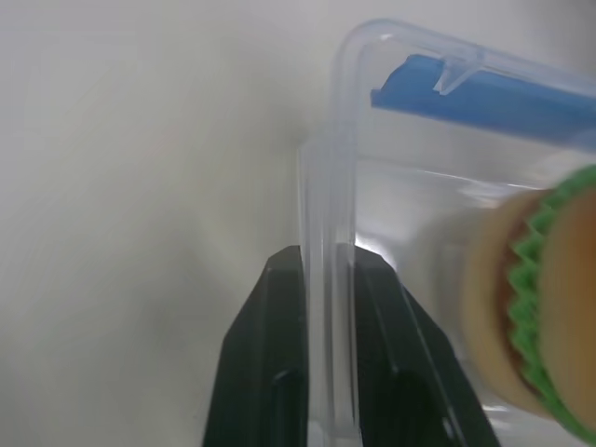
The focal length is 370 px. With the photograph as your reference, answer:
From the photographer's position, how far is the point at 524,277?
11.4cm

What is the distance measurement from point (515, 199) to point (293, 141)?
87 mm

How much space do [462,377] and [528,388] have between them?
0.074 m

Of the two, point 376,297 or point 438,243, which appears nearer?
point 376,297

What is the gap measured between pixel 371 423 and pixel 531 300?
0.073 meters

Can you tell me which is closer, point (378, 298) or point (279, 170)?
point (378, 298)

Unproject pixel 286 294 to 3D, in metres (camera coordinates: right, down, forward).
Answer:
(-0.002, 0.014, 0.071)

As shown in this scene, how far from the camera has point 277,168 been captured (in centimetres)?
15.2

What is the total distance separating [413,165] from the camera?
15.4 centimetres

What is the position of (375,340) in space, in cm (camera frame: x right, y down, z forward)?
(1.4, 2.1, 6.6)

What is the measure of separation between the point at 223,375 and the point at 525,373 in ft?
0.331

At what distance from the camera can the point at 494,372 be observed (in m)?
0.125

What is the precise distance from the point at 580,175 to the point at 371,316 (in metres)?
0.096

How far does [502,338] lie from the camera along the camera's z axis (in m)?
0.123

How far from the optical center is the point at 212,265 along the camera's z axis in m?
0.137

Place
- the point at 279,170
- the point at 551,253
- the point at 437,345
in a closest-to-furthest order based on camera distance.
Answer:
the point at 437,345 → the point at 551,253 → the point at 279,170

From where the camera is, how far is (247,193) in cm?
14.6

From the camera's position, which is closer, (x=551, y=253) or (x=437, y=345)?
(x=437, y=345)

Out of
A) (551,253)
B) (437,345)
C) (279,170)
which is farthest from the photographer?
(279,170)

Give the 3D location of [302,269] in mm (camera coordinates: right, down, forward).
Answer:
(1, 9, 78)

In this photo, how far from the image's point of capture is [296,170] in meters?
0.153

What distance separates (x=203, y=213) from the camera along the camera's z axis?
0.460 feet

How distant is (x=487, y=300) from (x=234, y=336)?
0.327 ft
